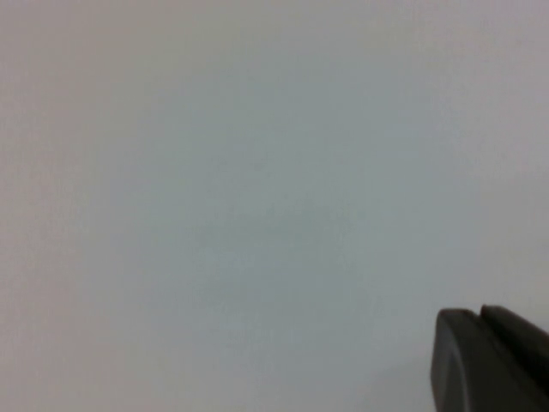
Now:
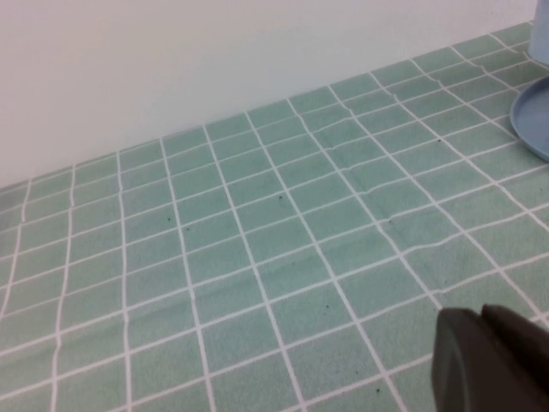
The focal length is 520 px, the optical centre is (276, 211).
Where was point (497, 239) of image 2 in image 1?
out of view
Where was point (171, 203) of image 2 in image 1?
out of view
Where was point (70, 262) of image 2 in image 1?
out of view
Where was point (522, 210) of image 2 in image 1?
out of view
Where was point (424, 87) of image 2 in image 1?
out of view
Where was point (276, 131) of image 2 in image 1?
out of view
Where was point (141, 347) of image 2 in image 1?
out of view
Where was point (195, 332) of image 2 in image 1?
out of view
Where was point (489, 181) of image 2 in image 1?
out of view
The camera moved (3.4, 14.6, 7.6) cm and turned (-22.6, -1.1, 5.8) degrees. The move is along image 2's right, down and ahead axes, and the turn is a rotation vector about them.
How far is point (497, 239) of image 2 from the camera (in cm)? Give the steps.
In image 1: out of view, so can't triangulate
Depth by eye ≈ 33.2 cm
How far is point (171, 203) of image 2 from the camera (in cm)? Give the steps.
In image 1: out of view, so can't triangulate
Depth by eye ≈ 44.2 cm
